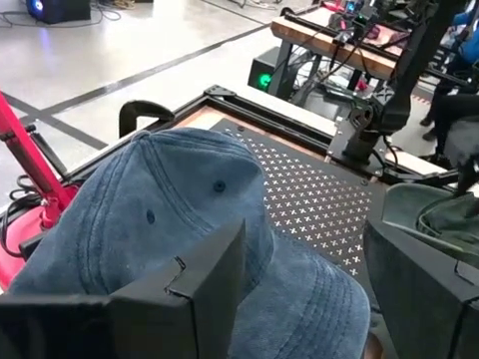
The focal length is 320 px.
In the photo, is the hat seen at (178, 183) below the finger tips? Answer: Nope.
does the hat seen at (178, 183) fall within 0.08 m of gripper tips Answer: Nope.
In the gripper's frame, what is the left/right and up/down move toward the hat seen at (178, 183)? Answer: 0.080 m to the left, then 0.024 m down.
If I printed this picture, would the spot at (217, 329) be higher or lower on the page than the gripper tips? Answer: Lower.
